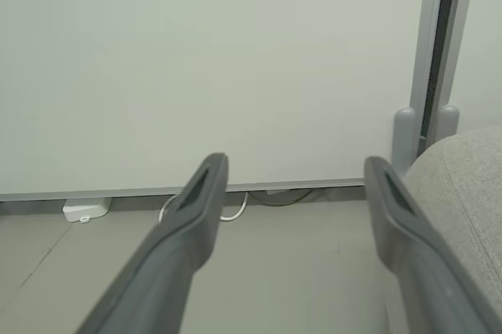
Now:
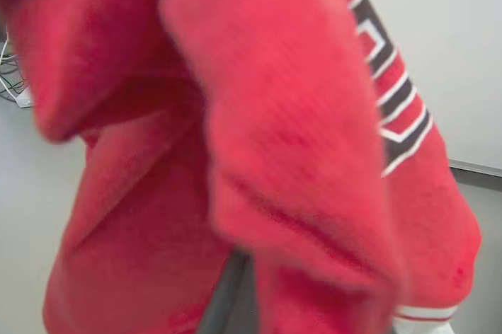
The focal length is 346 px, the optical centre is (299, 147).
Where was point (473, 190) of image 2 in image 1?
[337, 205]
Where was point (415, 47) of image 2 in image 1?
[236, 79]
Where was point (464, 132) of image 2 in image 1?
[309, 151]
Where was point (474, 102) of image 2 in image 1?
[306, 120]
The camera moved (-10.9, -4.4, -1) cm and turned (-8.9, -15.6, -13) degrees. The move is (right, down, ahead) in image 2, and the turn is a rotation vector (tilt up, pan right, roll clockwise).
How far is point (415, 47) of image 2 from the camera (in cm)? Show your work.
In image 1: (236, 79)
Lens distortion: small
Without the rotation = (236, 79) rotated by (8.9, 15.6, 13) degrees = (354, 19)
Shift in x = 354 - 415 = -61 px
Pixels from centre = 354 - 299 = 55 px
Depth = (focal length × move right - pixels from centre × move ahead) / shift = (346 × (-10.9) - 55 × (-1)) / (-61) = (-3771.4 - (-55)) / (-61) = -3716.4 / (-61) = 60.9 cm
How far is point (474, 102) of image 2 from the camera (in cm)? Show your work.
In image 1: (306, 120)
Lens distortion: small
Without the rotation = (306, 120) rotated by (8.9, 15.6, 13) degrees = (417, 76)
Shift in x = 417 - 474 = -57 px
Pixels from centre = 417 - 299 = 118 px
Depth = (focal length × move right - pixels from centre × move ahead) / shift = (346 × (-10.9) - 118 × (-1)) / (-57) = (-3771.4 - (-118)) / (-57) = -3653.4 / (-57) = 64.1 cm
